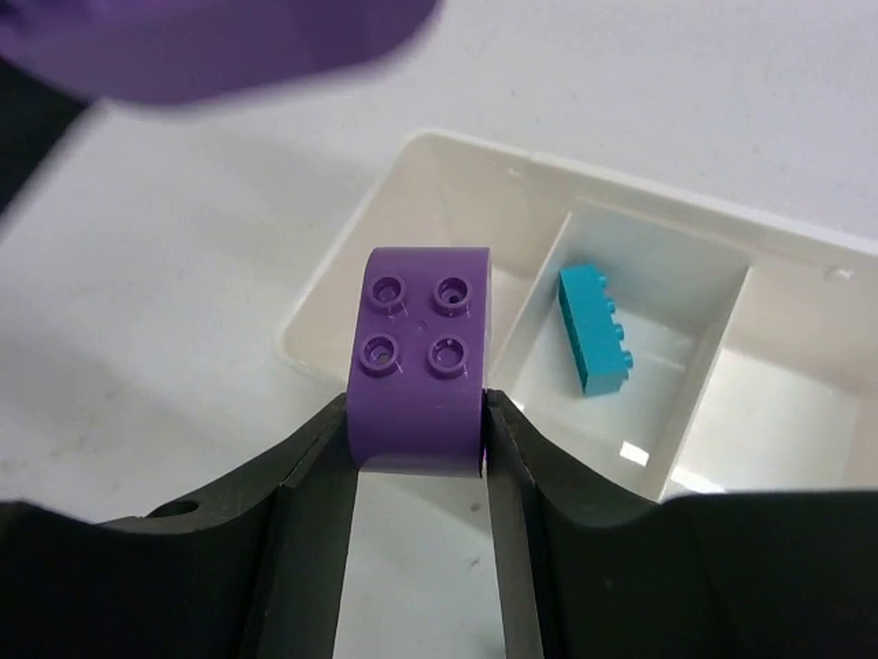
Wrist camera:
Imagine someone sliding the small teal brick at 596,335 over to the purple brick at 416,378. Right or left, in the image?
left
How does the small teal brick at 596,335 compare with the purple brick at 416,378 in distance from the camera? Answer farther or closer.
farther
Is the purple brick at 416,378 wider than a width of 0.042 meters? Reply YES or NO.
NO
The white three-compartment tray at 773,415 is where the purple brick at 416,378 has to end up. Which way does it move, left or right?
right
Would carrying the white three-compartment tray at 773,415 to the purple brick at 416,378 move it farther from the camera or closer to the camera?
closer
